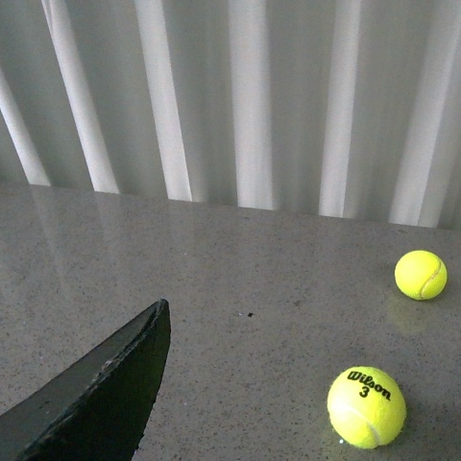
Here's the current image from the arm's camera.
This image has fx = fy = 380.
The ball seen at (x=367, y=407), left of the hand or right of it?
Right

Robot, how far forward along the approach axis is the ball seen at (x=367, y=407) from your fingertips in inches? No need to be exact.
Approximately 5 in

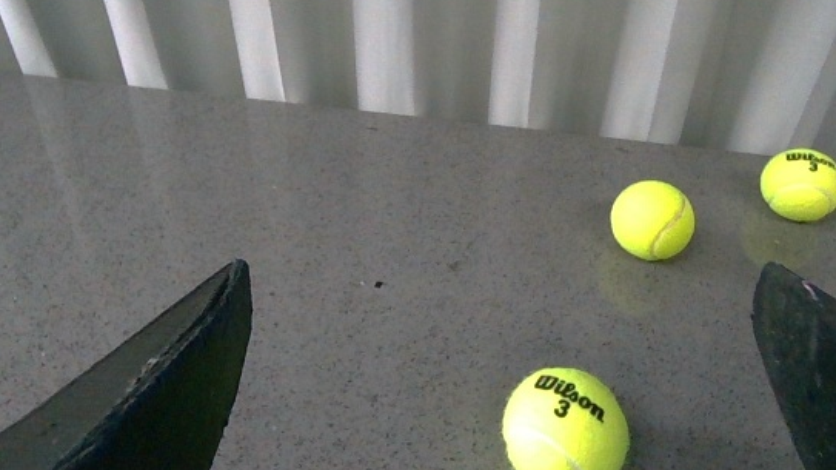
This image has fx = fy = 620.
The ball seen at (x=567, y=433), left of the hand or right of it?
Right

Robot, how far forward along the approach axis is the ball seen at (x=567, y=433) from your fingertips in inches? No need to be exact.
Approximately 5 in

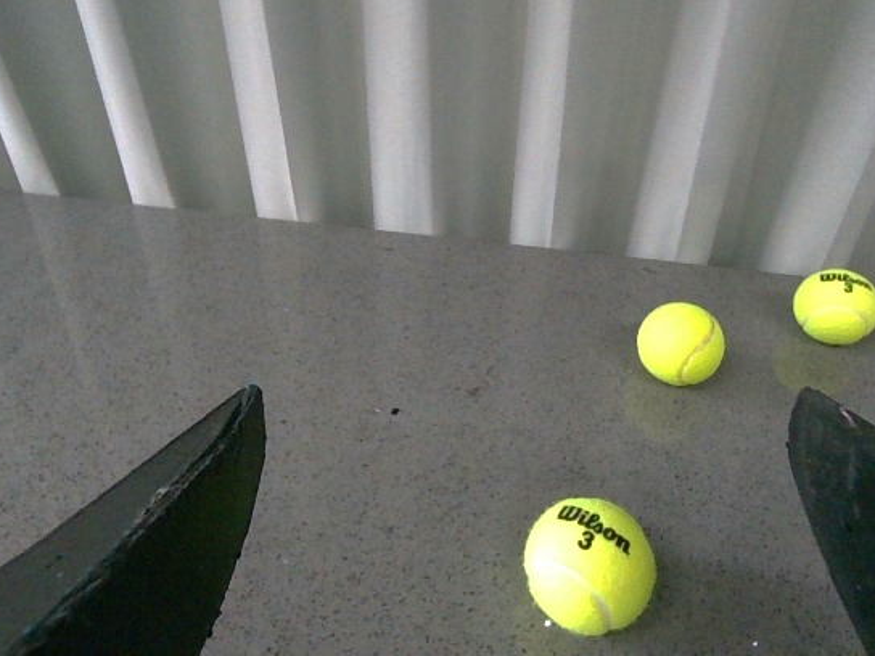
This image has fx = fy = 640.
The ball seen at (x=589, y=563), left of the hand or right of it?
Right

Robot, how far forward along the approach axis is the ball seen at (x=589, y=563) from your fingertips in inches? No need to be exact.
Approximately 5 in

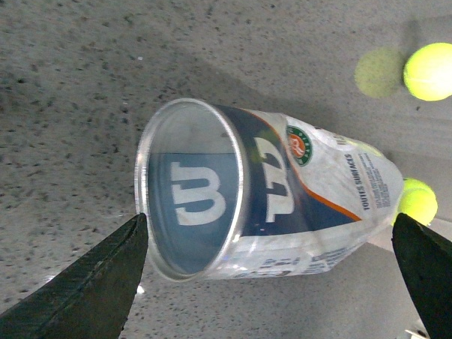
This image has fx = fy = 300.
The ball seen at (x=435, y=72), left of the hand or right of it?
Right

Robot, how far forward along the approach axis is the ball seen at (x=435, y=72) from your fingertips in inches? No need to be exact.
Approximately 11 in

